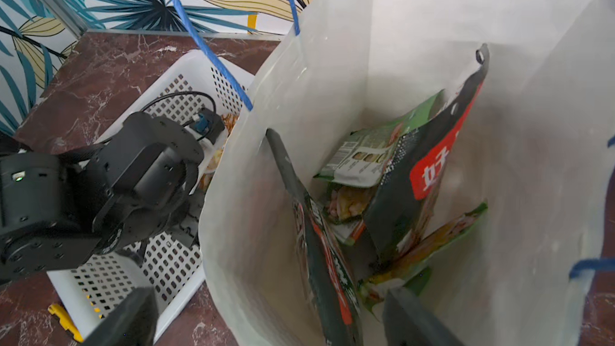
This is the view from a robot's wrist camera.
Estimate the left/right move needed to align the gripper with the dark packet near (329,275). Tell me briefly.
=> From here, 4 centimeters right.
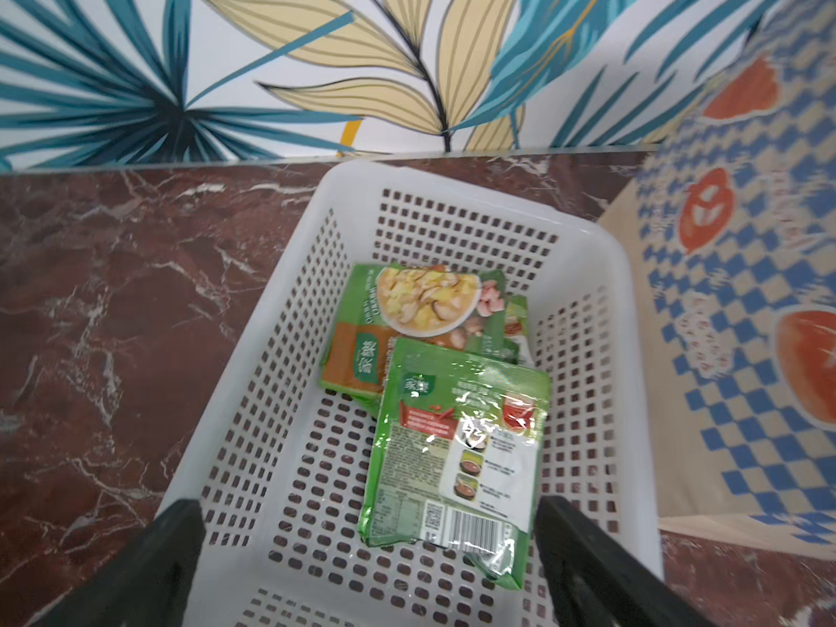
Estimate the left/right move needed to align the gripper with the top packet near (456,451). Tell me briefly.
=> From here, 7 centimeters right.
